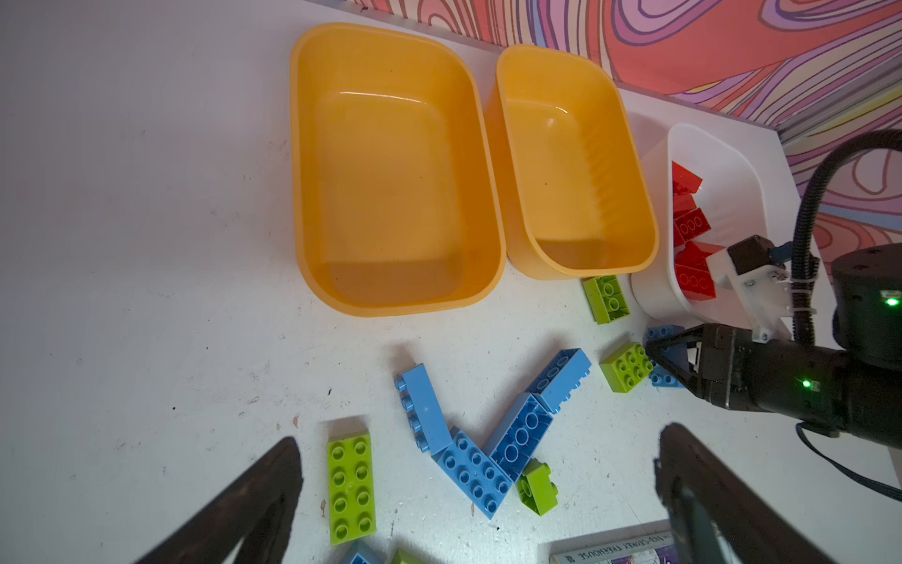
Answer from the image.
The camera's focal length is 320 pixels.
To stop the red lego at (x=700, y=285) from being pushed sideways into the studded blue lego at (x=480, y=478), which side of the red lego at (x=700, y=285) should a stopper go on, right or left, as the camera sees it?
(A) left
(B) right
=> A
Viewed from the camera, which direction does the studded blue lego at (x=480, y=478) move if it trades places with the red lego at (x=700, y=285): left or right?
(A) left
(B) right
=> B
If this were one lens of a stereo pair, which would show the smaller disparity between left and right images: the red lego at (x=700, y=285) or the studded blue lego at (x=480, y=478)?
(A) the red lego
(B) the studded blue lego
=> A
In top-left-origin pixel coordinates, is the y of the studded blue lego at (x=480, y=478) minus the y of the red lego at (x=700, y=285) negative or positive?
(A) positive
(B) negative
=> A
With y measured upward from the image's bottom edge, is the y of the red lego at (x=700, y=285) greater than the y of the studded blue lego at (x=480, y=478)?
(A) yes
(B) no
=> A
